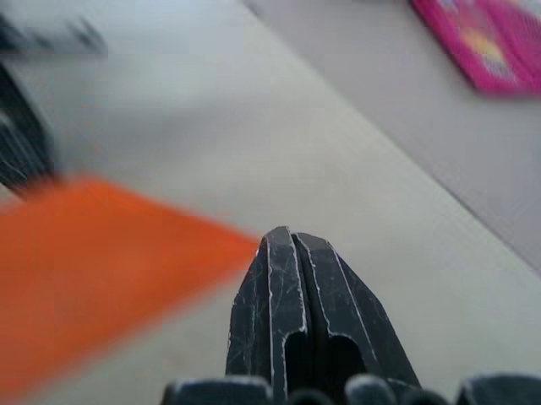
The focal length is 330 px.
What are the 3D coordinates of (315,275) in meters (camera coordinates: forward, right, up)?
(0.070, 0.009, -0.016)

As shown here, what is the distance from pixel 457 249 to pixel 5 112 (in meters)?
0.241

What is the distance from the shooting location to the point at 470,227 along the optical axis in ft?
0.685

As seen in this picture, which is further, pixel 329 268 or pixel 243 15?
pixel 243 15

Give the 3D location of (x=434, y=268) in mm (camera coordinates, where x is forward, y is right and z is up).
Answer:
(184, 92, -39)

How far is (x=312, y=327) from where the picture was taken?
61 millimetres

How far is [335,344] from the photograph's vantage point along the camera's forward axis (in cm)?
5.9

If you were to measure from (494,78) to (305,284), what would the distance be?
34.6cm

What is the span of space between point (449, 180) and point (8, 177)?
0.839ft

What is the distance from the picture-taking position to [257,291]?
67 mm

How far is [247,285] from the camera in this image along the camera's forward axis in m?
0.071

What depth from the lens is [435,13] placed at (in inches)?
13.64

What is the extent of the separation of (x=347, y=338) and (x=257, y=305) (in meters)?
0.018

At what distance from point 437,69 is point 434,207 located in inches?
6.82

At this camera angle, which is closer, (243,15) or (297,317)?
(297,317)

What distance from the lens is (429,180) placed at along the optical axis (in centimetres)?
22.6

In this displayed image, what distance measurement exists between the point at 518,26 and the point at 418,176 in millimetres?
276

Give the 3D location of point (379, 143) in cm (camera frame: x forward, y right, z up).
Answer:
(23.7, 7.8, 4.1)

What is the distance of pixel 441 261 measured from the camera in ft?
0.616

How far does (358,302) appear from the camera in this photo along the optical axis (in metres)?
0.065

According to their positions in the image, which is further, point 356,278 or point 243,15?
point 243,15
